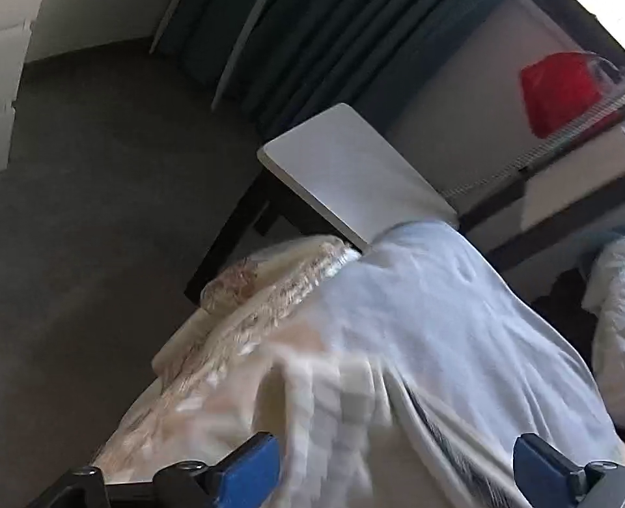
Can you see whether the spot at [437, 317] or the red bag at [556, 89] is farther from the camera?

the red bag at [556, 89]

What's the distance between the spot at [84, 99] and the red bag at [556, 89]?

1325 mm

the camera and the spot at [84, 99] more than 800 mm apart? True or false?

true

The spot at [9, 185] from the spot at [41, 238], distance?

189 mm

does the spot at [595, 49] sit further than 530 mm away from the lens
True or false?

true

